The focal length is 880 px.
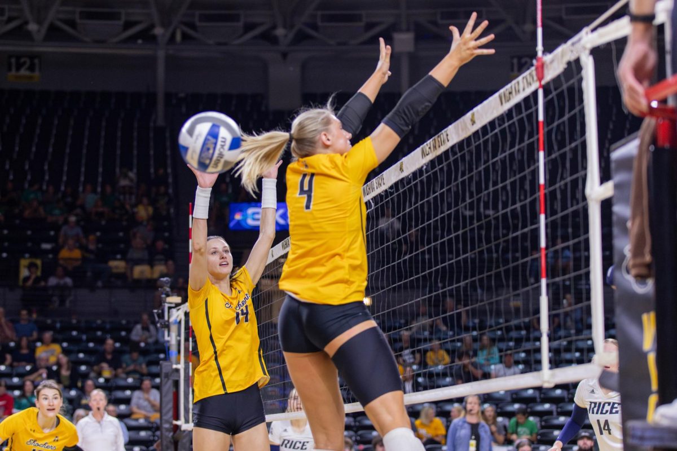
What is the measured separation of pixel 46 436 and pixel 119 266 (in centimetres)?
1139

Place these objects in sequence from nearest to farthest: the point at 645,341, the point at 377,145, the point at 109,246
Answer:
the point at 645,341
the point at 377,145
the point at 109,246

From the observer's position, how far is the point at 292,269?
401 centimetres

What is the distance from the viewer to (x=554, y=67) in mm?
4234

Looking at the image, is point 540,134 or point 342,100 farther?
point 342,100

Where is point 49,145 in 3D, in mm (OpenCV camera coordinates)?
(-7506, -2091, 22797)

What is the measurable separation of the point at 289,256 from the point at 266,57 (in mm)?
19424

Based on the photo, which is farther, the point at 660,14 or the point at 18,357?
the point at 18,357

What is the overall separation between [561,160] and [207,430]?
19.4 m

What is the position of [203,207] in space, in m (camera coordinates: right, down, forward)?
(-0.84, -0.11, 5.42)

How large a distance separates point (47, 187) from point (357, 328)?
63.3 feet

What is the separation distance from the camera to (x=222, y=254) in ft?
20.1

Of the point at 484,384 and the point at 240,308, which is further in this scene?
the point at 240,308

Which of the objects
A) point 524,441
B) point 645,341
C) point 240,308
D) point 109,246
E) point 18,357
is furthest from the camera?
point 109,246

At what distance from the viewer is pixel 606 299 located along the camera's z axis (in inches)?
717

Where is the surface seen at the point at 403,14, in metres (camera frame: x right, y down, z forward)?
(1.60, -5.18, 21.53)

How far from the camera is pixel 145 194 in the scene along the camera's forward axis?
21547 mm

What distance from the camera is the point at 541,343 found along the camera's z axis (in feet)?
13.7

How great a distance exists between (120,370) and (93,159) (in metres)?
8.39

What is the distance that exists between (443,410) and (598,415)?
26.2 ft

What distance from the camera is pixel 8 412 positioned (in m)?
13.5

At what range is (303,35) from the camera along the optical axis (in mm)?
23953

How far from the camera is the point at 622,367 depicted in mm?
3338
